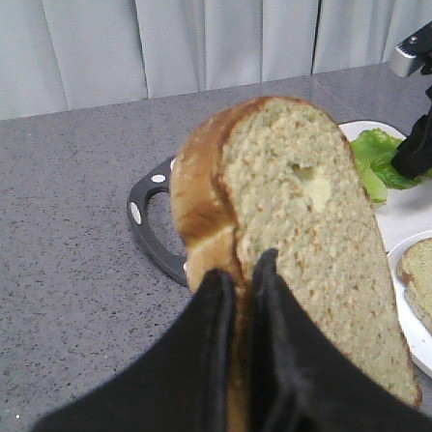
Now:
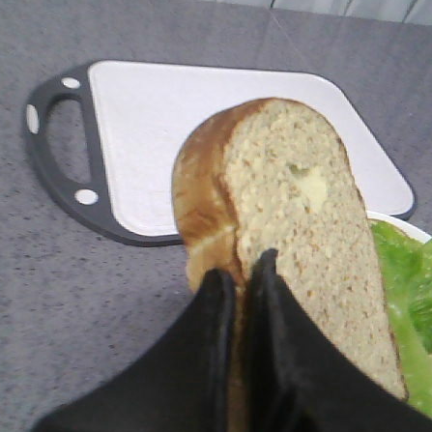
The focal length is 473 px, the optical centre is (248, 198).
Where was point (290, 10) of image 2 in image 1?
[329, 71]
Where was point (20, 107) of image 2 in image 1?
[124, 207]
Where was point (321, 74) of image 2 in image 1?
[371, 119]
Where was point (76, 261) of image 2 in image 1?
hidden
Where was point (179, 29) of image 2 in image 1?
hidden
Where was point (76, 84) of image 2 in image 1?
[162, 178]
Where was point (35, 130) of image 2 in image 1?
[139, 222]
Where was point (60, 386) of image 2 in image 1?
hidden
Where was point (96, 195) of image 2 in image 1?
hidden
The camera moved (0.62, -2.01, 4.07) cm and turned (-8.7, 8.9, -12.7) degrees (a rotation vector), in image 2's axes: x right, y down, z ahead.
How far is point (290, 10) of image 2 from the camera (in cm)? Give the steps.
In image 1: (329, 71)
Lens distortion: small
Corrected for the turn = (329, 71) rotated by (8.7, -8.9, 12.7) degrees = (292, 8)
Disparity in x = 292 - 290 = 2 px, too small to triangulate
Depth ≈ 74.0 cm
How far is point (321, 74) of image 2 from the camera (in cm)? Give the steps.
In image 1: (371, 119)
Lens distortion: small
Corrected for the turn = (371, 119) rotated by (8.7, -8.9, 12.7) degrees = (320, 68)
Disparity in y = 68 - 74 = -6 px, too small to triangulate
Depth ≈ 62.1 cm
